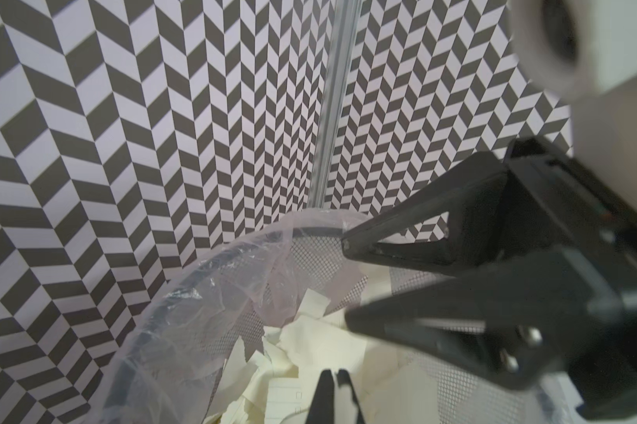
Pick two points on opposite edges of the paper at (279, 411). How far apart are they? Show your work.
Actual size: about 2.2 cm
Edge pixels: (265, 410), (294, 413)
Size in the image = sqrt((294 - 265)^2 + (413 - 410)^2) = 29 px
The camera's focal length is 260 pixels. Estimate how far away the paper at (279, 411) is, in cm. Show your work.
Distance = focal length * actual size / size in the image = 260 * 2.2 / 29 = 19.7 cm
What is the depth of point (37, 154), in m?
0.19
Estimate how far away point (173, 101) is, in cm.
25.7
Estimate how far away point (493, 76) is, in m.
0.40
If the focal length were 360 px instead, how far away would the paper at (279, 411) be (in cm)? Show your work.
Distance = focal length * actual size / size in the image = 360 * 2.2 / 29 = 27.3 cm
